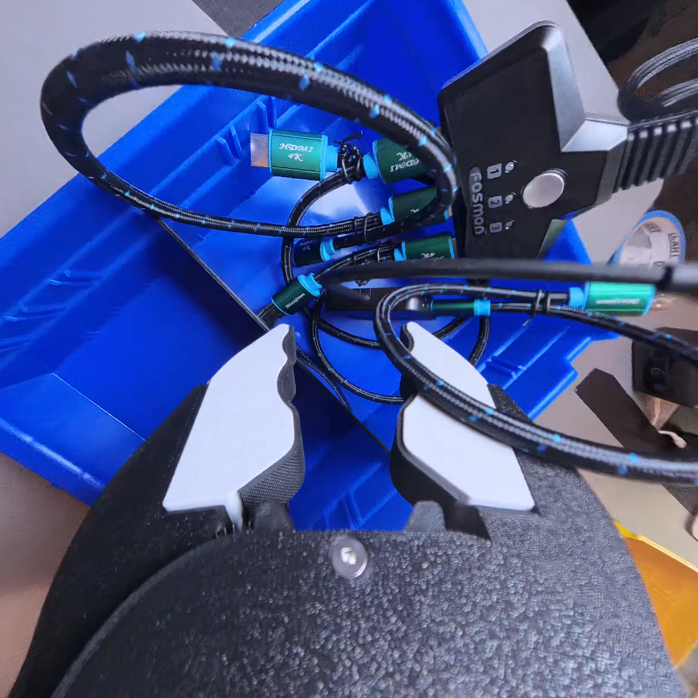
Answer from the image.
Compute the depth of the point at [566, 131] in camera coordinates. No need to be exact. 0.11 m
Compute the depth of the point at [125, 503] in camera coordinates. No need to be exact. 0.06 m
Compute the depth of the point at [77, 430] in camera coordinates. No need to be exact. 0.19 m
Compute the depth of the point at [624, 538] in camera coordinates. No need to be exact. 0.29 m
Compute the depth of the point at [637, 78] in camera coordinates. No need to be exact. 0.14 m
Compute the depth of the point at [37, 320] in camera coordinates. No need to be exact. 0.14 m
